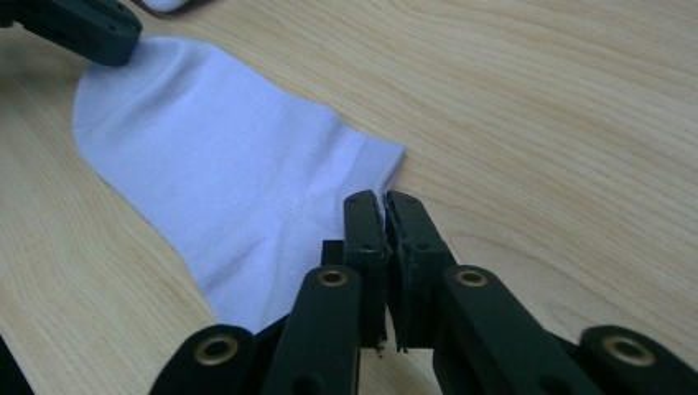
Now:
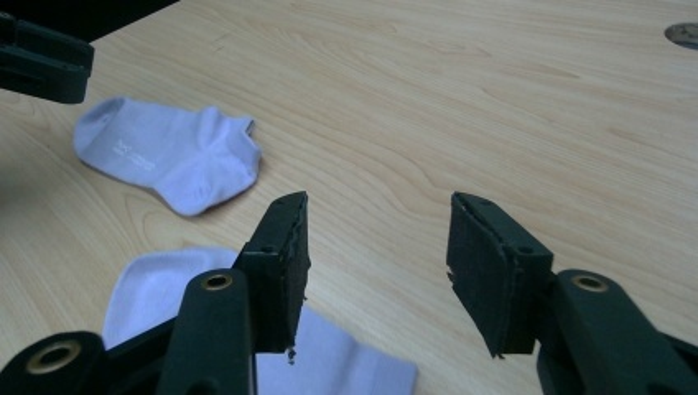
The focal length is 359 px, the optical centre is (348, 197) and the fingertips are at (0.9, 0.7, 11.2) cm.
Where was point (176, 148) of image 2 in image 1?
out of view
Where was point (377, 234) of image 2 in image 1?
[373, 31]
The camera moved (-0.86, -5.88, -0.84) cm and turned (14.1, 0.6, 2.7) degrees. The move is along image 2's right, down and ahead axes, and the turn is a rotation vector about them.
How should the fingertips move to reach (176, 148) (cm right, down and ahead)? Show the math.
Match in image 1: out of view, so can't triangulate
Depth by eye ~ 26.5 cm
Right of the camera = (x - centre x) * depth / focal length = (176 - 348) * 26.5 / 359 = -12.7 cm
Down from the camera = (y - centre y) * depth / focal length = (148 - 197) * 26.5 / 359 = -3.6 cm
From the fingertips = (right, down, depth) - fingertips = (-12.7, -3.6, 26.5) - (0.9, 0.7, 11.2) = (-13.6, -4.3, 15.3) cm
Between the fingers? no
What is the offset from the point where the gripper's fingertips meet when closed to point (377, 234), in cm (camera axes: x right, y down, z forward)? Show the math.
Match in image 1: (373, 31)
Lens distortion: small
Without the rotation = (373, 31) rotated by (-14.1, -0.6, -2.7) degrees = (362, 128)
Disparity in y = 128 - 234 = -106 px
Pixels from centre = 128 - 197 = -69 px
Depth = (focal length * move down - pixels from centre * move ahead) / disparity = (359 * (-5.88) - (-69) * (-0.84)) / (-106) = (-2110.92 - 57.96) / (-106) = -2168.88 / (-106) = 20.5 cm
Right of the camera = (x - centre x) * depth / focal length = (377 - 348) * 20.5 / 359 = 1.7 cm
Down from the camera = (y - centre y) * depth / focal length = (234 - 197) * 20.5 / 359 = 2.1 cm
From the fingertips = (right, down, depth) - fingertips = (1.7, 2.1, 20.5) - (0.9, 0.7, 11.2) = (0.8, 1.4, 9.3) cm
Between the fingers? no
